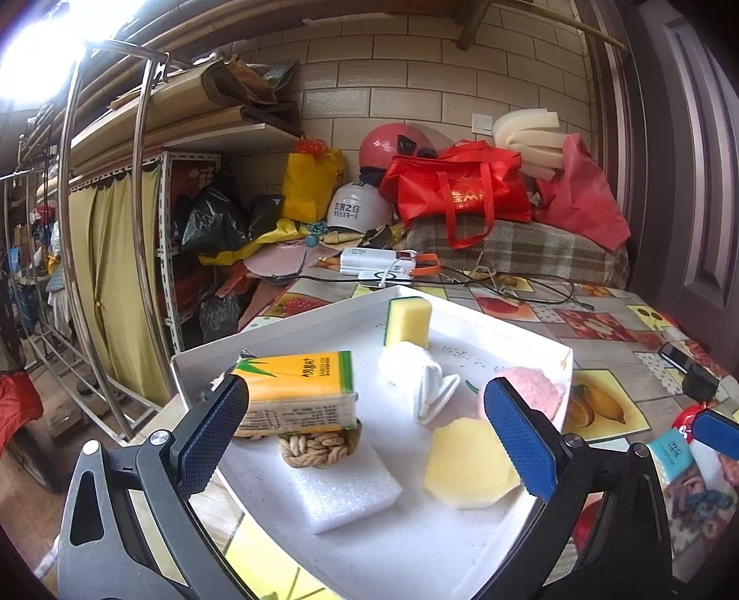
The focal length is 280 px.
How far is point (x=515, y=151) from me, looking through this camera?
690 mm
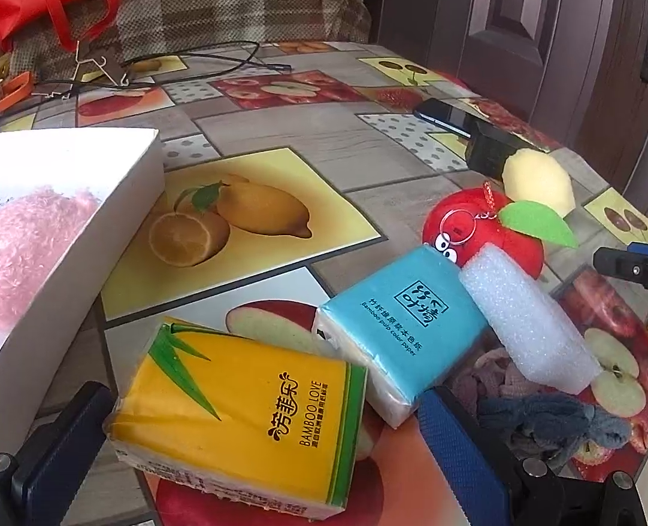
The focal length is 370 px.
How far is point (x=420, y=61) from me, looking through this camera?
851 mm
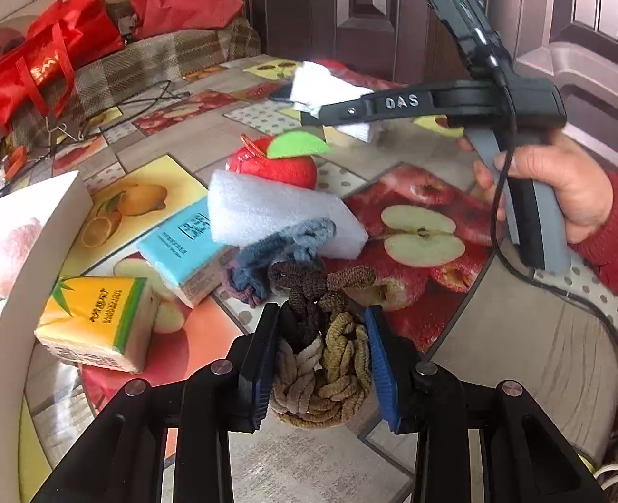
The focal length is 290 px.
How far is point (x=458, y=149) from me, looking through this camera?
299 mm
